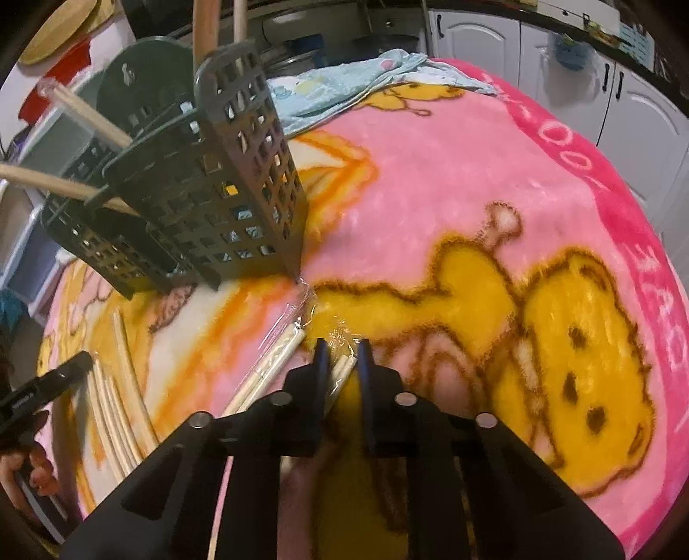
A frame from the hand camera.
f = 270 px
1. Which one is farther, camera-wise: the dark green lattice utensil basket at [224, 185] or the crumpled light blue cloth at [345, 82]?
crumpled light blue cloth
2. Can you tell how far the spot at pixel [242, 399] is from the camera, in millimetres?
115
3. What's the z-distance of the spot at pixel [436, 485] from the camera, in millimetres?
45
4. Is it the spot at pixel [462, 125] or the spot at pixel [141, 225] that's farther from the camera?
spot at pixel [462, 125]
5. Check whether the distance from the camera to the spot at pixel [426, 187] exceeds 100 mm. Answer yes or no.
yes
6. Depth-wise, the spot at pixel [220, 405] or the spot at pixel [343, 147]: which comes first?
spot at pixel [220, 405]
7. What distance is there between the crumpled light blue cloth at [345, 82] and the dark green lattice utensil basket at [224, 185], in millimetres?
282
